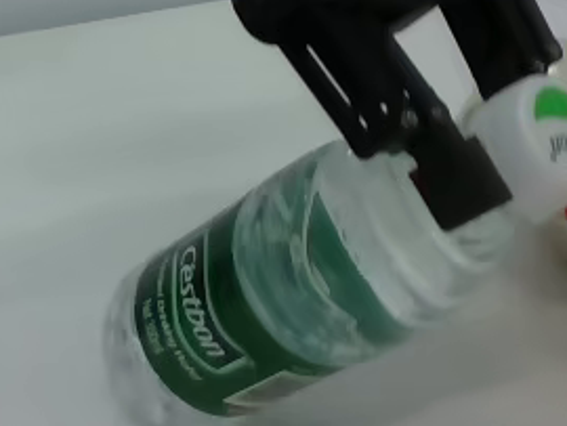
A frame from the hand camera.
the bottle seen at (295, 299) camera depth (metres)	0.349
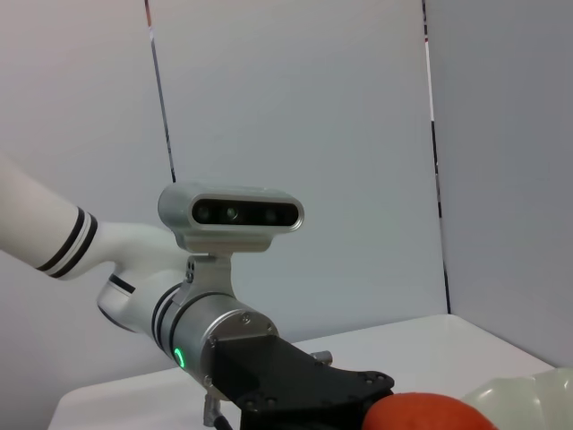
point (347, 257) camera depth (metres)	0.857
